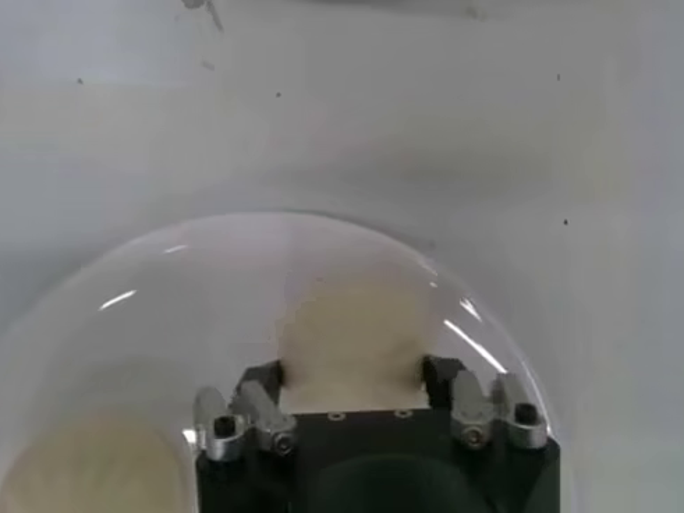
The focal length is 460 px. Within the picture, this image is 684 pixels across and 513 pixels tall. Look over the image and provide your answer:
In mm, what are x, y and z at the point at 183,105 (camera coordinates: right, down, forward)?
(-92, -87, 262)

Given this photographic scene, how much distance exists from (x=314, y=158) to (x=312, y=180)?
0.01 metres

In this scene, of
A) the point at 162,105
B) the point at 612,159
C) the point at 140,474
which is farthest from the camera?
the point at 612,159

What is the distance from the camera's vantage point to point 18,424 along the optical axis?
22.2cm

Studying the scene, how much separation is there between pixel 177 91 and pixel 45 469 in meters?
0.21

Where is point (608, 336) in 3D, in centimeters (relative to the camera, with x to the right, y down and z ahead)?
(16.5, 5.0, 28.6)

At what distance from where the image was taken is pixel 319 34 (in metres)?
0.28

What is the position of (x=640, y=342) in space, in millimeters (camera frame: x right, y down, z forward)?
(187, 54, 289)

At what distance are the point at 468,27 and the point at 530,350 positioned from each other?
0.676 ft

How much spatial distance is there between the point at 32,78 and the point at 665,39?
1.319 feet

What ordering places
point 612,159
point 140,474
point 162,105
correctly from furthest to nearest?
point 612,159
point 162,105
point 140,474

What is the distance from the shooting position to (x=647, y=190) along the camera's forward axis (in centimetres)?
30.2

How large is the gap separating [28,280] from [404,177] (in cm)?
21.7

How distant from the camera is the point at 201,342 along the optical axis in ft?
0.79

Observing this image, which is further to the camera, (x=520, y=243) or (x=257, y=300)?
(x=520, y=243)

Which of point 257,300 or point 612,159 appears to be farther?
point 612,159

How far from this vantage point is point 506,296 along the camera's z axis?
10.93 inches

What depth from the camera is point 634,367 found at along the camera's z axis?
0.29 metres

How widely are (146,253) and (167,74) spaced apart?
0.11m

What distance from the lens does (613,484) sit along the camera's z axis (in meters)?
0.28

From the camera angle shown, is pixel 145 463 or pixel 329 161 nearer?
pixel 145 463

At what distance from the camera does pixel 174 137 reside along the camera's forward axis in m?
0.26

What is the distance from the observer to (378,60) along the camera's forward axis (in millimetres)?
284
